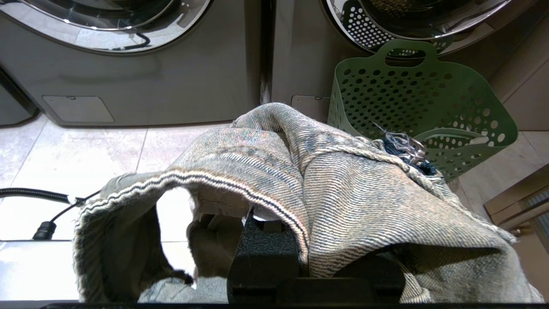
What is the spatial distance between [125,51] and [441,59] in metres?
0.78

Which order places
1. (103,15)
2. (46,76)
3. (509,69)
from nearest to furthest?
(103,15) → (46,76) → (509,69)

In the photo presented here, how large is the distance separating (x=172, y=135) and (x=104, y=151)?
0.671 ft

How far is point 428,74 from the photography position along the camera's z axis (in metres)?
0.72

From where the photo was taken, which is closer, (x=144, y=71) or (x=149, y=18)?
(x=149, y=18)

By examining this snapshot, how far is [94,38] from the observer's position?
2.059ft

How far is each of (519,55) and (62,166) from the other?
1347 millimetres

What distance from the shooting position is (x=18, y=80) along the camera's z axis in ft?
2.36

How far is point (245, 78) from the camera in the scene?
791 mm

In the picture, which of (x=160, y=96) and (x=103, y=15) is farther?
(x=160, y=96)

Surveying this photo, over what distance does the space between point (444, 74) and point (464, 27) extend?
0.388ft

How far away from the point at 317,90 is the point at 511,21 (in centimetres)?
48.5

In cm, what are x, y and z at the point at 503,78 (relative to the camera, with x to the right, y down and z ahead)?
(69.0, -23.2, 83.6)

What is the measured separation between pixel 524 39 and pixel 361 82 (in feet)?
1.42

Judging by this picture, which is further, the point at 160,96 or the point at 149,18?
the point at 160,96

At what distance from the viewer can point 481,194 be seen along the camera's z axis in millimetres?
840

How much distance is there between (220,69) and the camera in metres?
0.75

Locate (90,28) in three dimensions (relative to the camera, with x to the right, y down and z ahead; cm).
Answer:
(-40.6, -27.8, 61.1)

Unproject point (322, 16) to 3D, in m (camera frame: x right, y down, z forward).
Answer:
(0.106, -0.310, 0.624)

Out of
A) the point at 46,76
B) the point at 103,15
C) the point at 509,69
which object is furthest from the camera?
the point at 509,69

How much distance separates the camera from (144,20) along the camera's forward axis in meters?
0.61

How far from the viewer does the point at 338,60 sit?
719 millimetres

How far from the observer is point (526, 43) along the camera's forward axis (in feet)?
2.47
